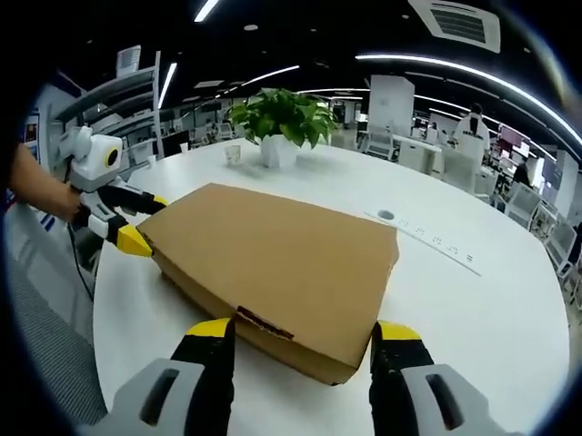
3D distance between the spot at (295, 233) and the spot at (302, 323) - 0.09 meters
the spot at (430, 166) vs the spot at (368, 112) closest - the spot at (430, 166)
more distant of the spot at (295, 233) / the spot at (230, 110) - the spot at (230, 110)
